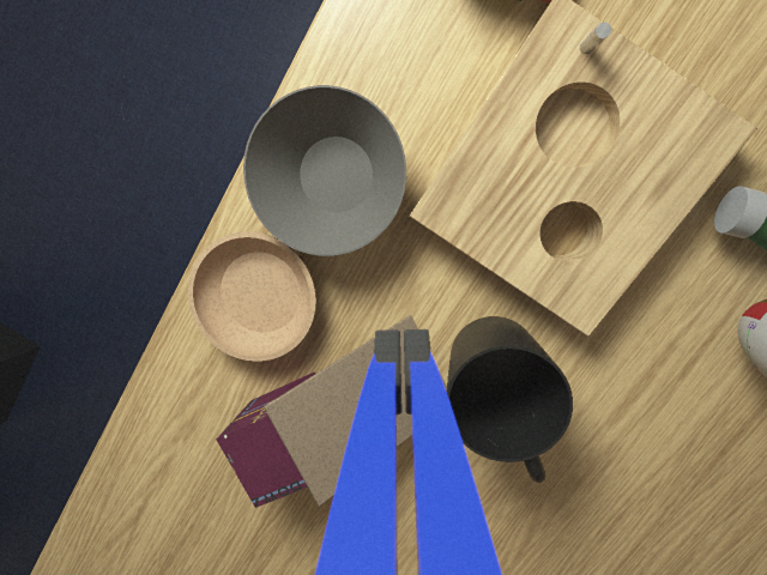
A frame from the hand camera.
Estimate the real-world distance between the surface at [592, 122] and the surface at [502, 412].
20.3cm
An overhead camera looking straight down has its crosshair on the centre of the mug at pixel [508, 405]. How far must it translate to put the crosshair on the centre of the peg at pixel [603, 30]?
21.1cm
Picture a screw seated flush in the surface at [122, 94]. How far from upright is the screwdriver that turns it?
0°
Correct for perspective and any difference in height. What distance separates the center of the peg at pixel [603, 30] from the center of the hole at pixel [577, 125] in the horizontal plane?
4.4cm
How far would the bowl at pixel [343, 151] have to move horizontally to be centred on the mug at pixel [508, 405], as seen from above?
17.7cm
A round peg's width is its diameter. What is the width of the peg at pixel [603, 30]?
0.8cm
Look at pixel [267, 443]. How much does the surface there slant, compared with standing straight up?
90°
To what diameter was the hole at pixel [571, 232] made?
3.9cm
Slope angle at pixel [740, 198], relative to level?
90°
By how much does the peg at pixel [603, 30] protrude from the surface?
3.1cm
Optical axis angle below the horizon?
77°
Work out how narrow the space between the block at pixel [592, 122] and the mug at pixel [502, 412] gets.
2.1cm
